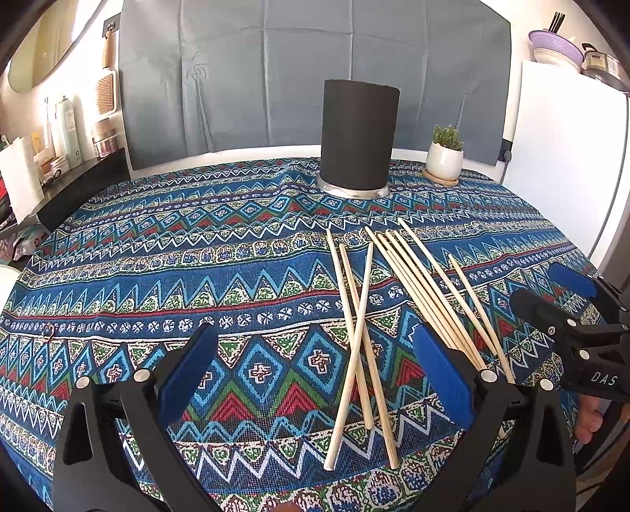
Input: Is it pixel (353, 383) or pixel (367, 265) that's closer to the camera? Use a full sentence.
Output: Measured from the camera, the closer of pixel (353, 383) and pixel (367, 265) is pixel (353, 383).
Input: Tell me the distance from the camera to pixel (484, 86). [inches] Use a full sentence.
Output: Pixel (484, 86) sits 18.7 inches from the camera.
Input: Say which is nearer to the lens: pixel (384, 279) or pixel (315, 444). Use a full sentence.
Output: Of the two, pixel (384, 279) and pixel (315, 444), the one nearest the camera is pixel (315, 444).
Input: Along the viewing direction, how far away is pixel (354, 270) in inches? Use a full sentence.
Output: As far as I can tell, pixel (354, 270) is 8.3 inches from the camera.
